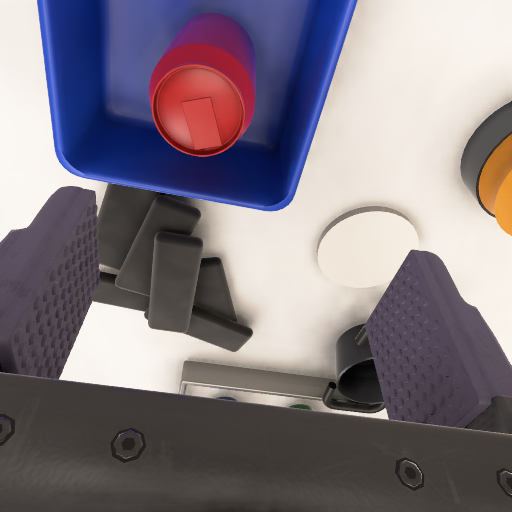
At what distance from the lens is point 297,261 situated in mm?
384

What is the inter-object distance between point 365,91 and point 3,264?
0.26 metres

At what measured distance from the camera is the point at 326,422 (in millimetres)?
67

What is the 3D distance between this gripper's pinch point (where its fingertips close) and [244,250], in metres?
0.24

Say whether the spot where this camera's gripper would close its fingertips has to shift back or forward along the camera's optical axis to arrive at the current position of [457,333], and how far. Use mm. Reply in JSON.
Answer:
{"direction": "back", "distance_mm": 31}

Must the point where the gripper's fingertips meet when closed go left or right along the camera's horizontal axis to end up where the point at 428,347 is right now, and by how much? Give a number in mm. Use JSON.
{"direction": "right", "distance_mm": 48}

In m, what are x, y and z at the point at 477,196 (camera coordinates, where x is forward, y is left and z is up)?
(0.301, -0.165, 0.044)

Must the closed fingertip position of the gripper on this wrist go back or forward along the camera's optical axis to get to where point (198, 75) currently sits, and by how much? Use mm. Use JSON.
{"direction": "forward", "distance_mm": 47}

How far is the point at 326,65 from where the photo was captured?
0.645 feet

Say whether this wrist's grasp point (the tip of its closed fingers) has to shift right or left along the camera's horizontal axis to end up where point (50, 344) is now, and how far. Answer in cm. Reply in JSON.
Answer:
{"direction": "left", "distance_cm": 4.7}

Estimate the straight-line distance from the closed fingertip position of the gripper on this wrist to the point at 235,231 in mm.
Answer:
232

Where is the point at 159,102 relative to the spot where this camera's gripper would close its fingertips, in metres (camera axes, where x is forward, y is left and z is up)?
(0.055, 0.042, 0.074)

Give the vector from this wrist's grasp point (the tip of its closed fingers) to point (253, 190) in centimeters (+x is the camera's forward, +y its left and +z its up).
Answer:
(12.6, -0.1, 4.5)

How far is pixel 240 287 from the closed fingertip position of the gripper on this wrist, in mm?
278

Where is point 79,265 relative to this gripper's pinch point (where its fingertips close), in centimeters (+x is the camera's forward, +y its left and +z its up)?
(-2.2, 4.6, 0.1)

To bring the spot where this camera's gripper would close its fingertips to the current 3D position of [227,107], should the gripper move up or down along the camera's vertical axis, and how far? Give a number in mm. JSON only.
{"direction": "up", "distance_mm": 72}

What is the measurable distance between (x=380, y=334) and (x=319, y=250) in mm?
233

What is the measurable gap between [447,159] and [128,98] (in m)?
0.24

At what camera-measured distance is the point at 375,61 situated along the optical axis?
0.27 m

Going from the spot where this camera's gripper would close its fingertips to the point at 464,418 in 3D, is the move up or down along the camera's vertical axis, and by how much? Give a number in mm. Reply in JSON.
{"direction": "down", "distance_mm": 33}
